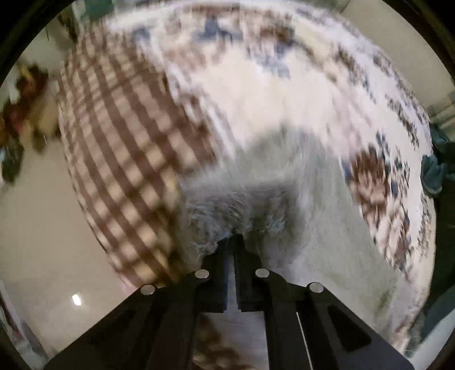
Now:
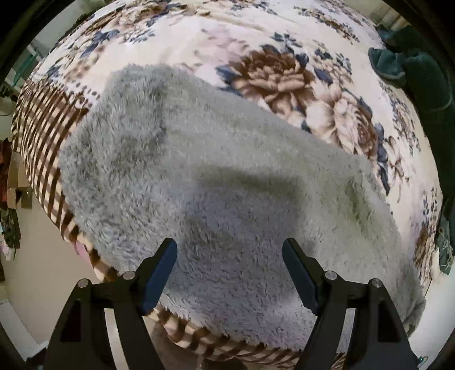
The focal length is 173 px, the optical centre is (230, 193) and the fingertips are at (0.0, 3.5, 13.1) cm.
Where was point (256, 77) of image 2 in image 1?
[361, 183]
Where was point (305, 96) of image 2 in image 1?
[382, 211]
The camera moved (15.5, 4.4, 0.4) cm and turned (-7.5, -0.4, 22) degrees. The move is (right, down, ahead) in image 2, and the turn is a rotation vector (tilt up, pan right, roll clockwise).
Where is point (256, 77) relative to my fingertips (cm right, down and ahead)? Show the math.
In image 1: (361, 183)
Lens distortion: too large to triangulate
Depth ≈ 21.0 cm
Right of the camera ≈ 3.8 cm
Down from the camera ≈ -16.9 cm
From the fingertips = (right, down, depth) - fingertips = (3.8, -16.9, 21.0) - (0.0, 3.5, 13.1) = (3.8, -20.4, 7.9) cm
Between the fingers? no
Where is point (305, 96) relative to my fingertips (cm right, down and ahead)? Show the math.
In image 1: (382, 211)
Lens distortion: too large to triangulate
Depth ≈ 21.8 cm
Right of the camera ≈ 11.7 cm
Down from the camera ≈ -15.0 cm
From the fingertips = (right, down, depth) - fingertips = (11.7, -15.0, 21.8) - (0.0, 3.5, 13.1) = (11.7, -18.5, 8.7) cm
Between the fingers? no
